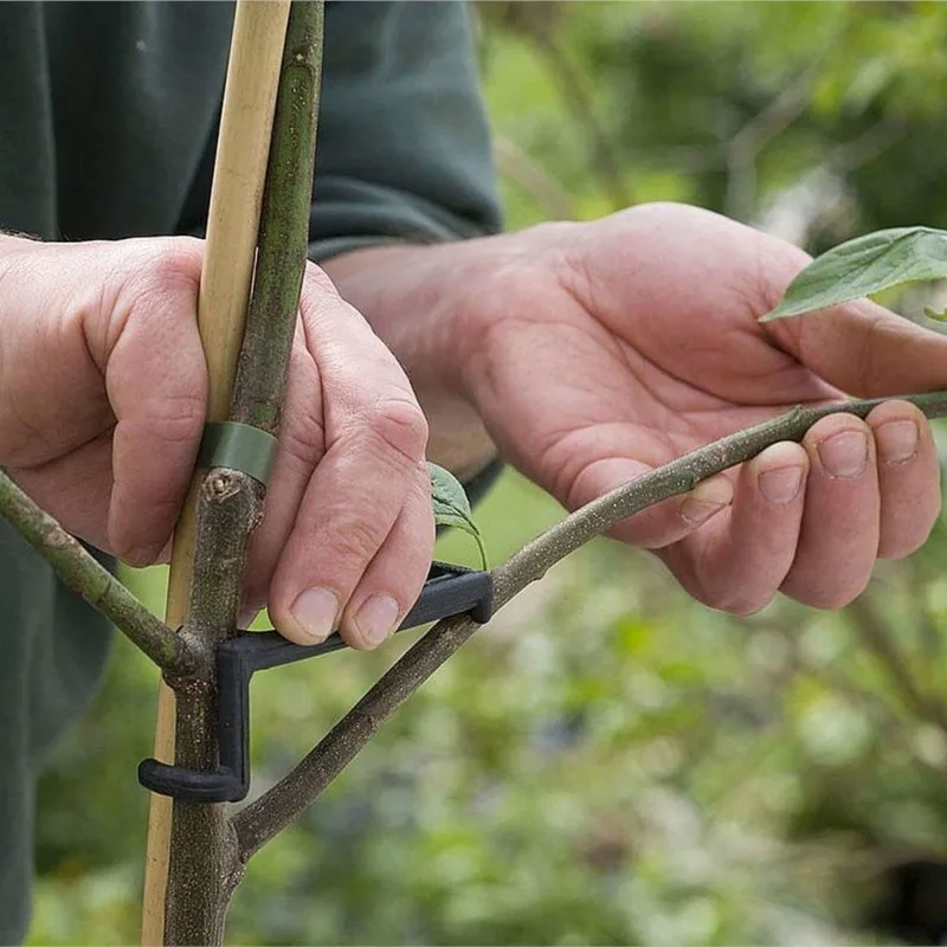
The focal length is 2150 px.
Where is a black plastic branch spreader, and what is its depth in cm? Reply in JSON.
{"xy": [281, 651], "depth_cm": 52.2}
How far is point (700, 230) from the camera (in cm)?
84.2
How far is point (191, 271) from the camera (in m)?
0.540
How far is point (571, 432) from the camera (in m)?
0.819
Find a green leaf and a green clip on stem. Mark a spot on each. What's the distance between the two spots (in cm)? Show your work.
Green leaf: pixel (453, 506), depth: about 59.9 cm
Green clip on stem: pixel (238, 449), depth: about 52.2 cm
Gap across the image: about 5.4 cm
Depth gap = 59.9 - 52.2 = 7.7 cm
Straight-line distance = sqrt(gap across the image^2 + depth gap^2) = sqrt(5.4^2 + 7.7^2) = 9.4 cm
